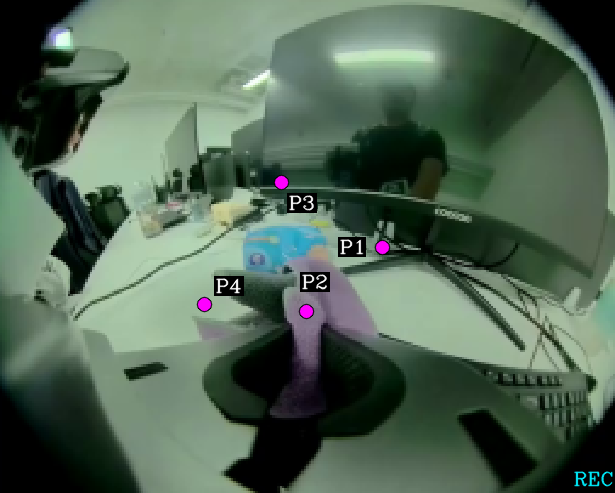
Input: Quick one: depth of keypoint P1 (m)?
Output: 0.306 metres.
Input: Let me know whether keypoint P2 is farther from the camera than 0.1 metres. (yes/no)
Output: No.
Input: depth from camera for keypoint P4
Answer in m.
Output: 0.176 metres.
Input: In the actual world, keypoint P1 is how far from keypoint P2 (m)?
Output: 0.284 metres.
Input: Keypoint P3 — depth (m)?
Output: 0.258 metres.
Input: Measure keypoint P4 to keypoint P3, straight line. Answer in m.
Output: 0.230 metres.
